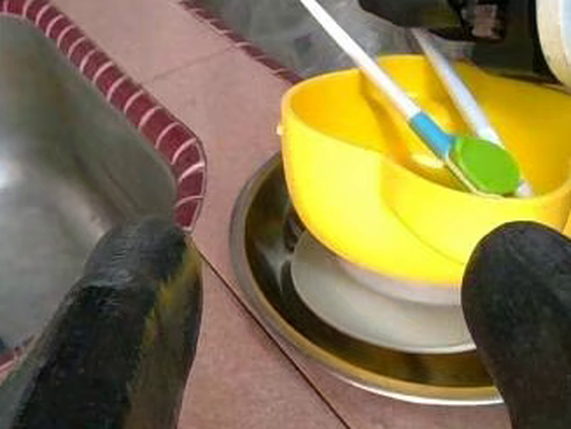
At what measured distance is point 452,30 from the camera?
0.902 feet

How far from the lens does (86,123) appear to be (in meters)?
0.451

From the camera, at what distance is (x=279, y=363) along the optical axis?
25.2cm

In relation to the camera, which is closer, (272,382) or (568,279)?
(568,279)

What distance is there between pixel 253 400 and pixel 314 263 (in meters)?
0.053

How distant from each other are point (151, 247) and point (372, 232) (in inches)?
4.95

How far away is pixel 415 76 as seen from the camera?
29.1cm

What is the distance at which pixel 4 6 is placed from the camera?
1.608 ft

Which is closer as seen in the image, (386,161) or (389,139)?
(386,161)

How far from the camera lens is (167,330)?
83mm

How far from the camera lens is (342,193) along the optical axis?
0.213 m

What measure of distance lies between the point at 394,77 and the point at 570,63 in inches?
3.01

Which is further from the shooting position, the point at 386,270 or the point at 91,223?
the point at 91,223

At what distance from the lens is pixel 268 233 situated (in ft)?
0.883

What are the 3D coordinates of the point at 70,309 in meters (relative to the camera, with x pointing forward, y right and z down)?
(0.077, -0.024, 0.010)

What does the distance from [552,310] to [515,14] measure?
0.185m

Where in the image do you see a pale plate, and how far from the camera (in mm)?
(377, 302), 237 mm

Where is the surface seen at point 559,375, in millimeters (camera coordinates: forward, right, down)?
(78, 30, 18)
